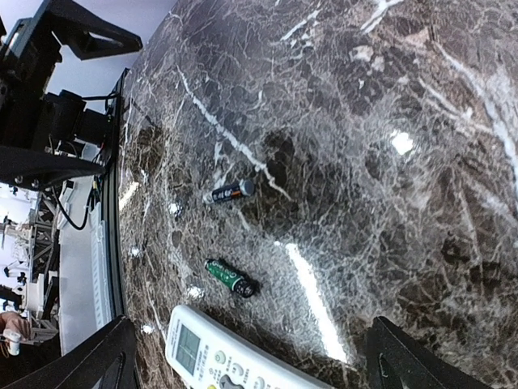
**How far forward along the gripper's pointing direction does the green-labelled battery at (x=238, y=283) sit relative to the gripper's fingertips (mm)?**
~58 mm

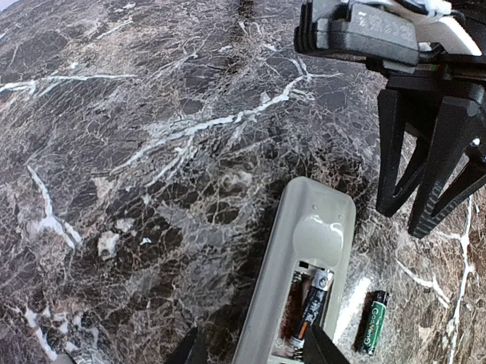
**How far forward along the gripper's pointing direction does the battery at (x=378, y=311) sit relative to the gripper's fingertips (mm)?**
~44 mm

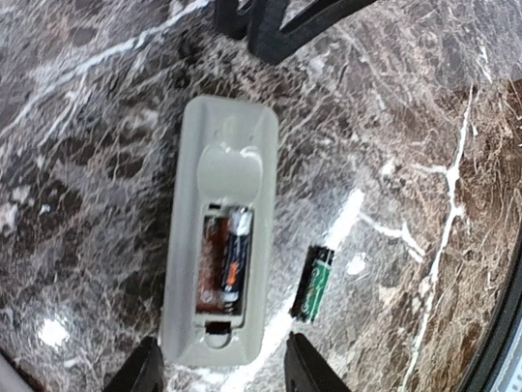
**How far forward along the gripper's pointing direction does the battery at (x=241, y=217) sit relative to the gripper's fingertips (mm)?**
~61 mm

